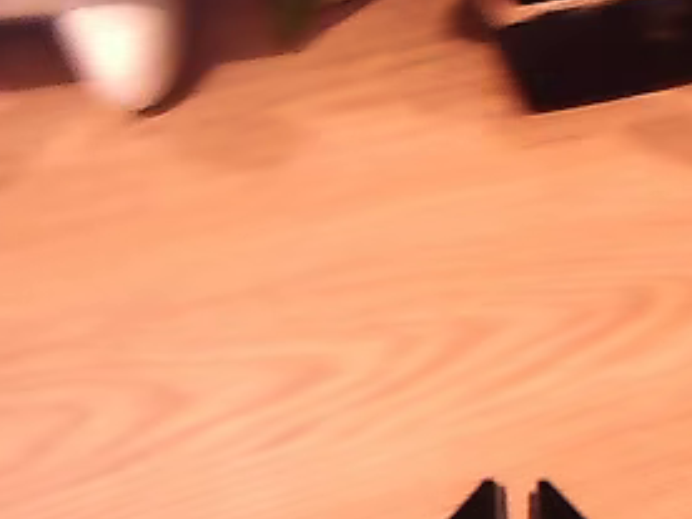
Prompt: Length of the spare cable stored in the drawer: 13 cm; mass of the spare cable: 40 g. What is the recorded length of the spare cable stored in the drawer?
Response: The recorded length of the spare cable is 13 cm.

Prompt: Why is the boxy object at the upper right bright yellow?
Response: It is not yellow; it is black.

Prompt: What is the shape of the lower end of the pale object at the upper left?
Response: Rounded and tapering

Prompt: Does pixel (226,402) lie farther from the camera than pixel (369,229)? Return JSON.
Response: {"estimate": false}

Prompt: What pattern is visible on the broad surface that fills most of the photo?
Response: The surface shows a wavy wood-grain pattern.

